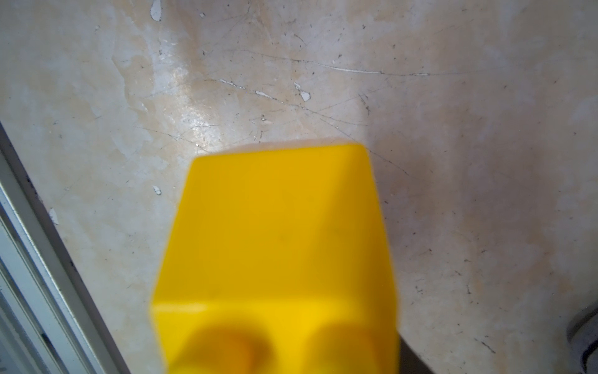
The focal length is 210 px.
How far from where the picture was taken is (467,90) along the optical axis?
0.152 meters

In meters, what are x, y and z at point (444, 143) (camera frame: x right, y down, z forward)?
(0.110, -0.029, 0.160)

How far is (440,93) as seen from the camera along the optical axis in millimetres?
153

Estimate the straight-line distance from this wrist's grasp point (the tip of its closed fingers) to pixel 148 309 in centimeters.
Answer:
19.7

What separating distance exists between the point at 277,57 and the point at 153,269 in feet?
0.673

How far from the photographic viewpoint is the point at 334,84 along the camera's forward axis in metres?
0.154

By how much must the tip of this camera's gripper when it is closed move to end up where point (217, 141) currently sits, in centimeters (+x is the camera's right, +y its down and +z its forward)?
(-6.7, -8.2, 7.2)

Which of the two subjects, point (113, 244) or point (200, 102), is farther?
point (113, 244)

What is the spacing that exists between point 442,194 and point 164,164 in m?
0.228

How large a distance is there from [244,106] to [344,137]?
0.262 ft

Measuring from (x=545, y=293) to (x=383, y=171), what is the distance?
0.594ft

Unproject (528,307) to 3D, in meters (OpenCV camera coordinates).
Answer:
(0.204, 0.104, 0.188)

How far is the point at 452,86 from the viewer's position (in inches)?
5.97

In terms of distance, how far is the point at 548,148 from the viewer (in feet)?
0.518

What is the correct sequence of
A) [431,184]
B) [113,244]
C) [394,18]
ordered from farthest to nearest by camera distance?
[113,244] > [431,184] > [394,18]

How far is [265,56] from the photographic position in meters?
0.152

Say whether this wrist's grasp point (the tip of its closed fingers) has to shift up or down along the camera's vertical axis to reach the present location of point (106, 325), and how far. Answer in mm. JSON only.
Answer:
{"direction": "down", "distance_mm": 84}

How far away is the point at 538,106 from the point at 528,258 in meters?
0.117

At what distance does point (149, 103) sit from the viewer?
16.3 centimetres

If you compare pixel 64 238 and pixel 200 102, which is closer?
pixel 200 102

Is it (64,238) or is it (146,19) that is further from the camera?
(64,238)

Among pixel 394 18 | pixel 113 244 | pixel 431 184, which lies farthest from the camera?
pixel 113 244

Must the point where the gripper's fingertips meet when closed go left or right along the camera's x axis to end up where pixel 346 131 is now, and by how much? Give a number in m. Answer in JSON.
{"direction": "right", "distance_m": 0.035}

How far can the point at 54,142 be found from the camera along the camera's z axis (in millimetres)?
173

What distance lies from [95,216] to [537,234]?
38.0cm

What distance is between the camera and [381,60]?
0.150 meters

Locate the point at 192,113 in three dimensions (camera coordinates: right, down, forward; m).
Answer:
(-0.085, -0.051, 0.163)
